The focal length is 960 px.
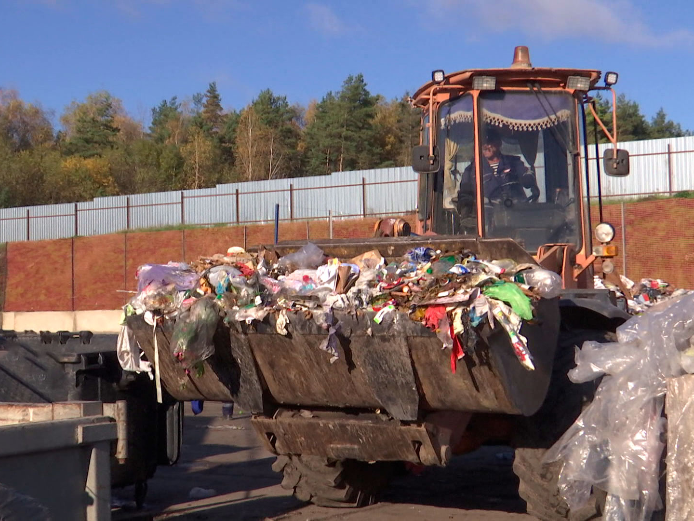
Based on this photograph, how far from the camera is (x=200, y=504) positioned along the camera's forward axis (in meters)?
7.42

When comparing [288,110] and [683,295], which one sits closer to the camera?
[683,295]

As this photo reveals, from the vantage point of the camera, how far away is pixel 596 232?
725 cm

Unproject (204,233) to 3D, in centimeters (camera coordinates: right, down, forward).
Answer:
(-487, -93, 3237)

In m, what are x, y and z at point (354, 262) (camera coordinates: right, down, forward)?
(0.05, 0.01, 5.57)

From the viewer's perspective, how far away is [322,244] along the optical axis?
5.94 metres

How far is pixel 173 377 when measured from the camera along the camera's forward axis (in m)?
5.80

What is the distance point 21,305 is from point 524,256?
32.6 meters

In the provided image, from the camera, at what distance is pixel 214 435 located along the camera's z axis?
11.3m

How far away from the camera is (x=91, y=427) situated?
3.39 metres

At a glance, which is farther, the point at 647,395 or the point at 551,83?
the point at 551,83

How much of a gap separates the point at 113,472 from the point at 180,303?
205 centimetres

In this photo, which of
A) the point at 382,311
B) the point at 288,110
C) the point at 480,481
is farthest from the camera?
the point at 288,110

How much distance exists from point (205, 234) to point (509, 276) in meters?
28.0

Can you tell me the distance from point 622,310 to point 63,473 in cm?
388

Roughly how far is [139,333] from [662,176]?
29616 millimetres

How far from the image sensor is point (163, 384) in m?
5.93

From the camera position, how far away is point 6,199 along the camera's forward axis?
2016 inches

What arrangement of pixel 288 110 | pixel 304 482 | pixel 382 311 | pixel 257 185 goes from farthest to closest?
pixel 288 110 > pixel 257 185 > pixel 304 482 > pixel 382 311

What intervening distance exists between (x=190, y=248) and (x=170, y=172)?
2733 centimetres

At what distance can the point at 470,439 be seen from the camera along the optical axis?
5944mm

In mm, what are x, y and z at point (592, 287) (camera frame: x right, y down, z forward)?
(1849, 206, 7313)
